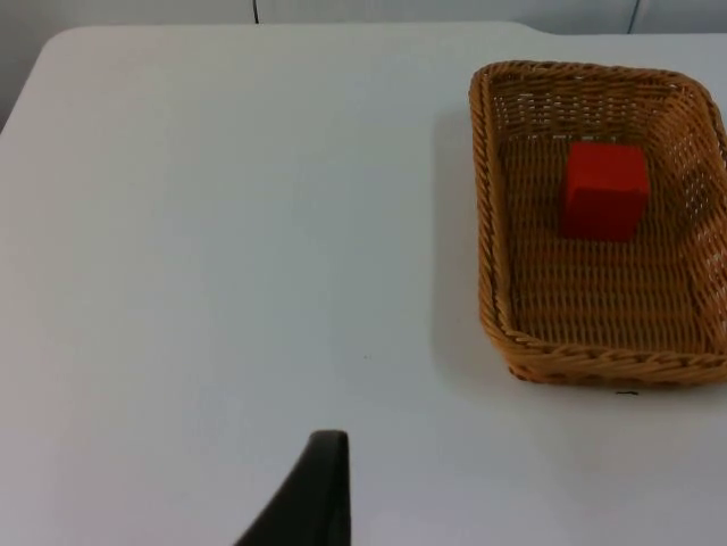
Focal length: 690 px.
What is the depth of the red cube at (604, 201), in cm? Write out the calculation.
Actual span ≈ 6.7 cm
Edge pixels: (601, 239), (609, 145)
Apparent span = √((609 - 601)² + (239 - 145)²) = 94 px
Distance from the camera = focal length × actual span / apparent span = 690 × 6.7 / 94 = 49.2 cm
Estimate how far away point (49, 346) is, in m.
0.47
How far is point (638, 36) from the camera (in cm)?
73.0
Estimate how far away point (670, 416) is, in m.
0.44
